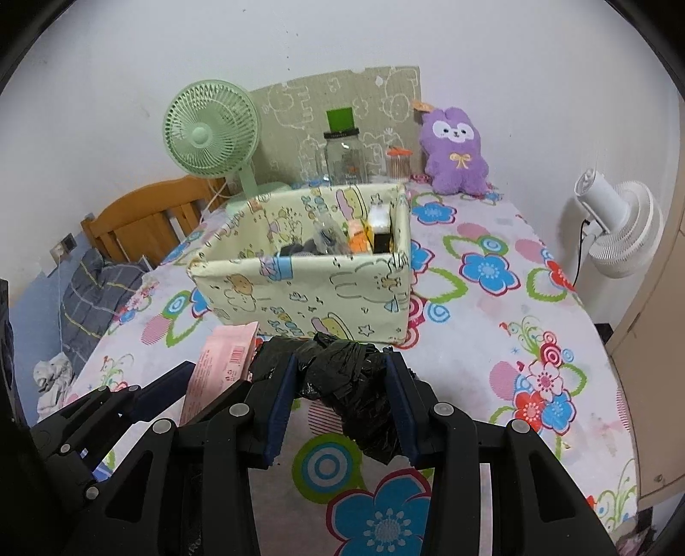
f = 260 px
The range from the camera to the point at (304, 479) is 16 centimetres.
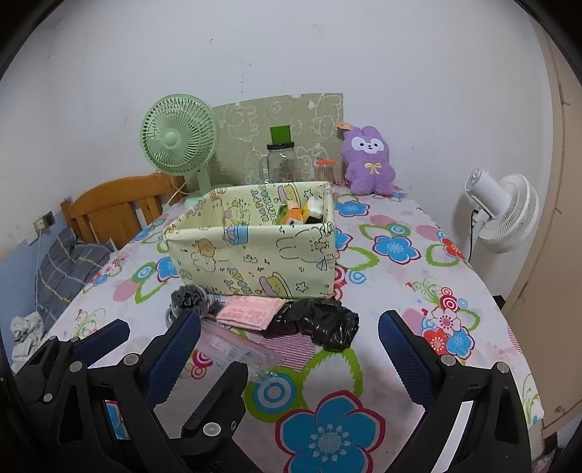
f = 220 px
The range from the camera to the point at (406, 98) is 51 centimetres.
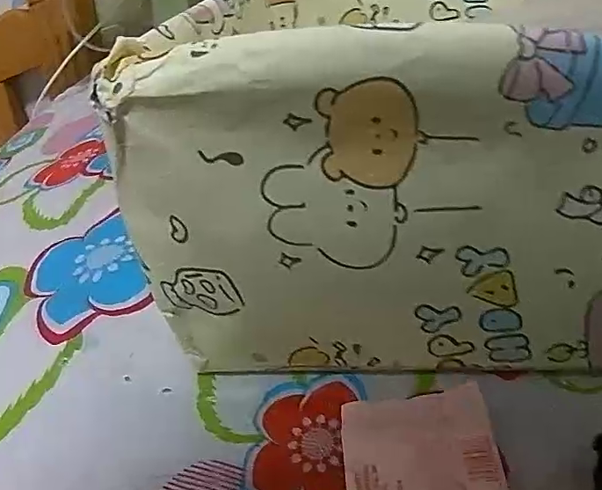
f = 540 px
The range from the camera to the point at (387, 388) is 15 centimetres.
